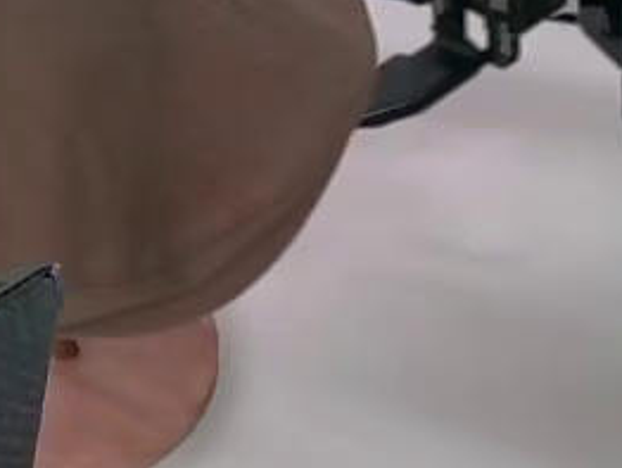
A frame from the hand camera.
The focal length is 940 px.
<question>closer to camera: pixel (x=445, y=39) or pixel (x=15, y=440)?</question>
<answer>pixel (x=15, y=440)</answer>
<question>Camera distance of pixel (x=115, y=60)?</question>
<answer>24.6 centimeters</answer>
<question>how far apart pixel (x=307, y=89) and pixel (x=62, y=29)</question>
<answer>7.6 centimeters</answer>
<question>What's the 3D distance pixel (x=115, y=60) to pixel (x=207, y=162)?</question>
<answer>4.0 centimeters</answer>
